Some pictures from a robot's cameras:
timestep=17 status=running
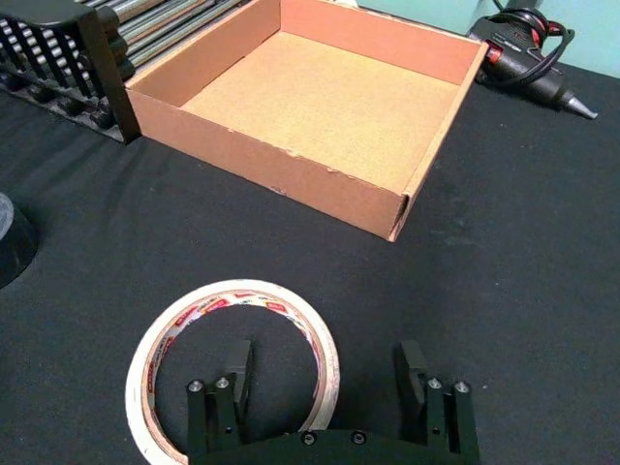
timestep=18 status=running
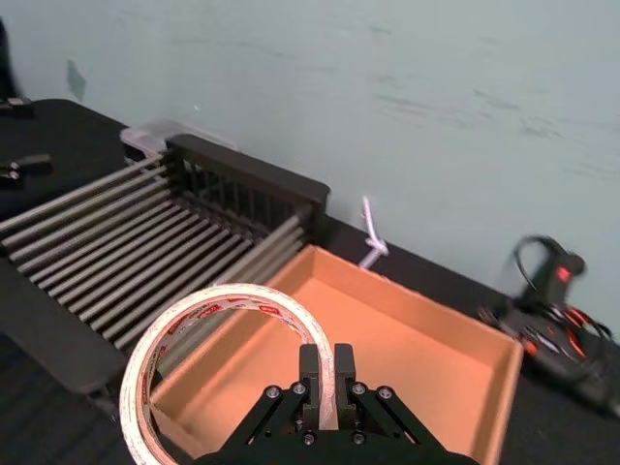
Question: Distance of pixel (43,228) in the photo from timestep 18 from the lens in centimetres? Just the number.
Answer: 34.4

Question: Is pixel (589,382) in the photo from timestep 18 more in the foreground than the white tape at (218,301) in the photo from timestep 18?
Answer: No.

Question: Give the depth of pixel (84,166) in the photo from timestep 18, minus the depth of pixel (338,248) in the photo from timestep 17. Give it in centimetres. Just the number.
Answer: 33.8

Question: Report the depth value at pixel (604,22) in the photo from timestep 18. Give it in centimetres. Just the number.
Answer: 25.9

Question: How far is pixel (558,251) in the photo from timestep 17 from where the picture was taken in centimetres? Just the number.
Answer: 22.8

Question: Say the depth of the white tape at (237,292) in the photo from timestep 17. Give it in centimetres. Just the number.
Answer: 19.4

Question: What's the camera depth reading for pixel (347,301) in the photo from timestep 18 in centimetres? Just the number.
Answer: 37.1

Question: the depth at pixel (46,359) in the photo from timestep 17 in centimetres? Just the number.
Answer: 17.7

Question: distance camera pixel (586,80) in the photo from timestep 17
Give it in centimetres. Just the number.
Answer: 34.9

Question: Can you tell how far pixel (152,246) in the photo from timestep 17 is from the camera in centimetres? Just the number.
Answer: 21.7

